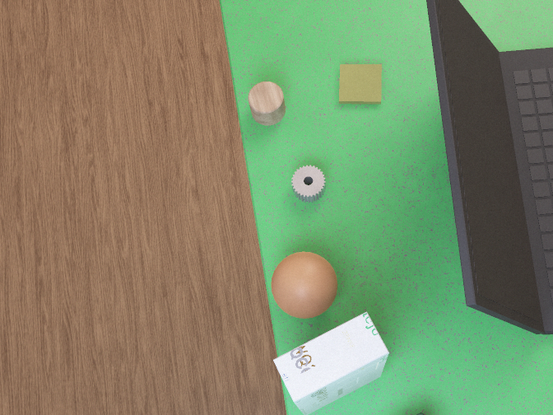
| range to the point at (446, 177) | 81.4 cm. |
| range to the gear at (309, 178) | 81.2 cm. |
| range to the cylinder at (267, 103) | 82.5 cm. |
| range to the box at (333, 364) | 59.2 cm. |
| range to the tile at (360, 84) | 85.2 cm. |
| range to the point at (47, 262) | 176.3 cm. |
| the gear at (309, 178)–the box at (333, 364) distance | 26.9 cm. |
